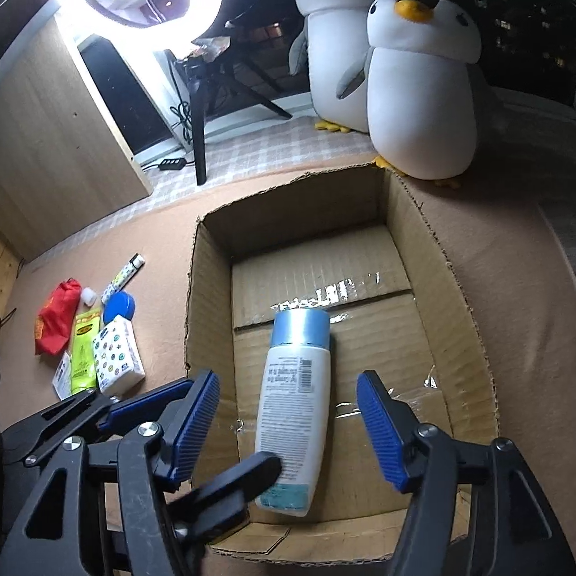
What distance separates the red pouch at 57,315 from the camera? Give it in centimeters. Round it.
I'd estimate 30 cm.
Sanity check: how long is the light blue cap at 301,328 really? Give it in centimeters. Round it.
Around 4 cm long.
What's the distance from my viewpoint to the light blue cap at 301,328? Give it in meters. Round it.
Roughly 0.19 m from the viewpoint.
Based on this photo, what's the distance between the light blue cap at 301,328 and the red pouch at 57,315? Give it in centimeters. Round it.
They're about 36 cm apart.
